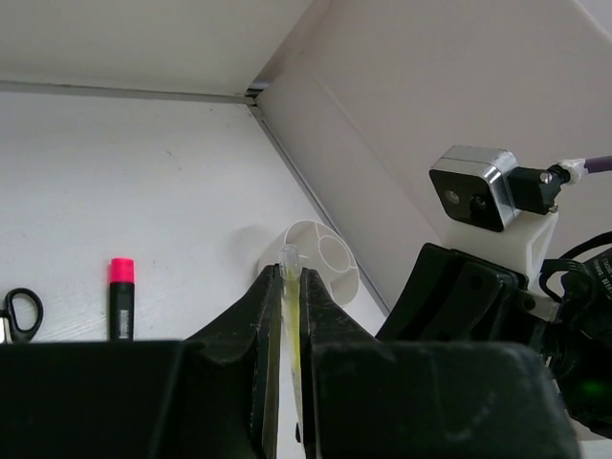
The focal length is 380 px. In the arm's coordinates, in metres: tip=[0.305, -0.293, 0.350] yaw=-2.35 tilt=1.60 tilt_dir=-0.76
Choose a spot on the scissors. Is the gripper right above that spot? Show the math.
Scissors: pixel (11, 334)
Where the gripper would land: (294, 275)
Error right in the picture ≈ -0.095 m
Error up in the picture ≈ 0.078 m (measured parallel to the ground, though from here the point appears below the landing spot)
Picture right, in the arm's axes = (cos(yaw), sin(yaw)) = (cos(-2.35), sin(-2.35)) = (-0.703, -0.711)
Picture up, in the arm's axes = (-sin(yaw), cos(yaw)) = (0.711, -0.703)
Move = error right · picture right + error up · picture up = -0.095 · (-0.703, -0.711) + 0.078 · (0.711, -0.703) = (0.122, 0.013) m
New position = tip + move = (0.305, -0.293) + (0.122, 0.013) = (0.427, -0.280) m
Distance to move = √(0.122² + 0.013²) = 0.123 m
Lined up (within 0.02 m)? 0.123 ≥ 0.02, so no
